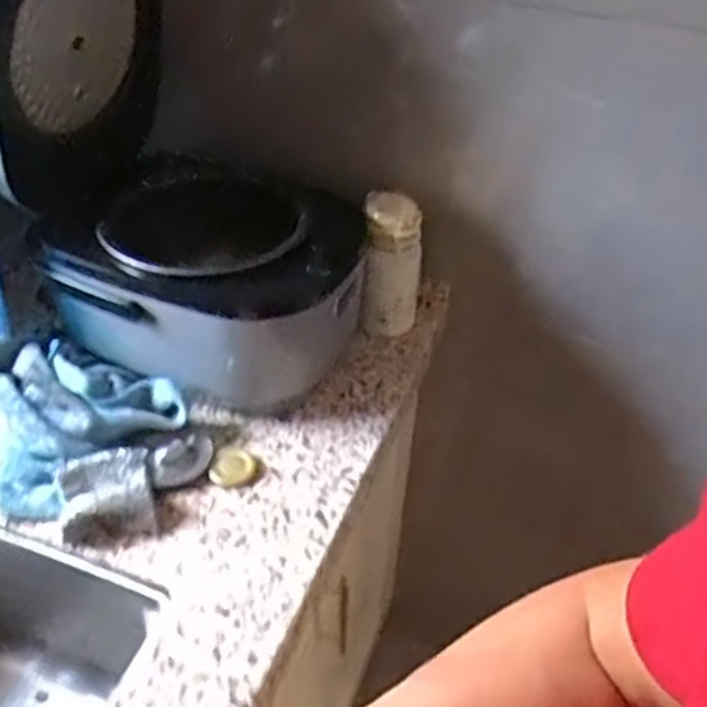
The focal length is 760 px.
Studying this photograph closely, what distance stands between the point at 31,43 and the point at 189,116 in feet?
0.75

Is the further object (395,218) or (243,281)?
(395,218)

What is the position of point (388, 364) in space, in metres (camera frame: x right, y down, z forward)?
(0.044, 0.013, 0.956)

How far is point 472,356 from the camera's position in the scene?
1.18m

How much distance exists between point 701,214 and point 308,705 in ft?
2.62

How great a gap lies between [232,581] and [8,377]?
1.062 feet

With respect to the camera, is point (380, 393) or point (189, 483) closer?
point (189, 483)

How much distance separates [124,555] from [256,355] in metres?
0.26

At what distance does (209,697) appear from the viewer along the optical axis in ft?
2.03

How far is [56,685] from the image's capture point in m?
0.84

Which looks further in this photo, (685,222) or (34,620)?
(685,222)

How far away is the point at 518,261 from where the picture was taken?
1068 mm

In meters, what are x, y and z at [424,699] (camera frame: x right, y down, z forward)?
(0.035, 0.170, 0.383)

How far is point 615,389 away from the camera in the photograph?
3.862ft

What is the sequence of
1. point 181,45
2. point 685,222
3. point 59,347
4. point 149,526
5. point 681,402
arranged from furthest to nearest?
point 681,402
point 685,222
point 181,45
point 59,347
point 149,526

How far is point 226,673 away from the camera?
63.3 centimetres

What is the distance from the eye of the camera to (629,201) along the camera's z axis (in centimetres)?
104.8

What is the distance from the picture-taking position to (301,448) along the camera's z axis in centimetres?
83.5

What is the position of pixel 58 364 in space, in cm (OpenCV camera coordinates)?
(-31.0, 1.1, 80.4)

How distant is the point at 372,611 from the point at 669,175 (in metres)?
0.70

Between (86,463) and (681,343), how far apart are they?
0.82 m

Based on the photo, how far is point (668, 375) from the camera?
1.14 meters

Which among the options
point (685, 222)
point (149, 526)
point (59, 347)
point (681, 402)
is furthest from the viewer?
point (681, 402)
